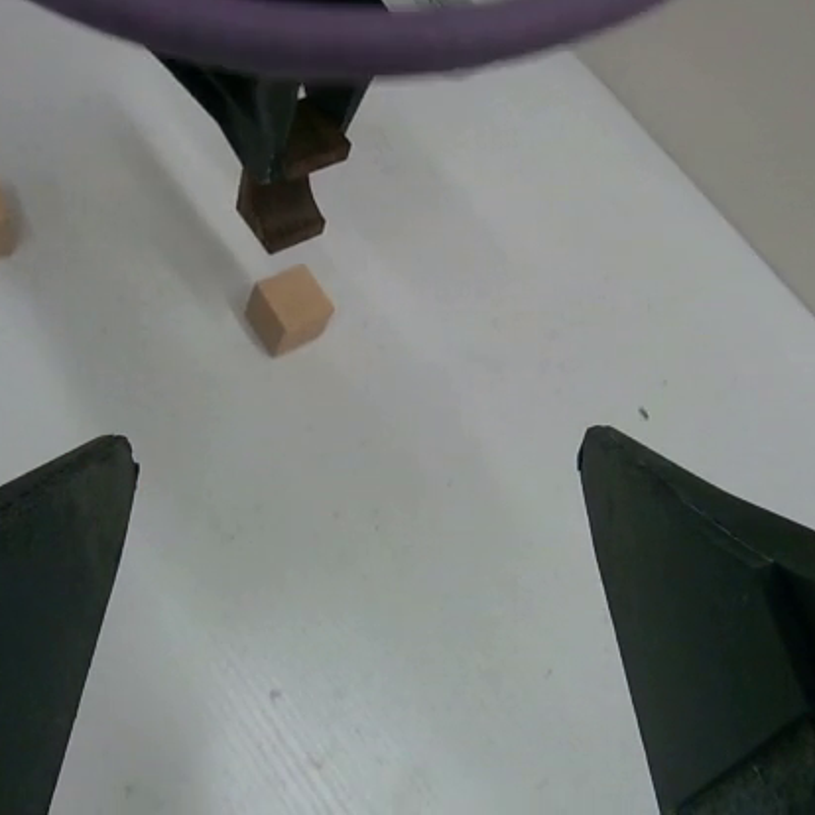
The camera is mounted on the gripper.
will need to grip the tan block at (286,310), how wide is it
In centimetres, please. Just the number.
4.1
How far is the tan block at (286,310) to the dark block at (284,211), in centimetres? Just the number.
6.0
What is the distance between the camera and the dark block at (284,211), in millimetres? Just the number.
333
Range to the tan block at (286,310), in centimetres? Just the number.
37.7
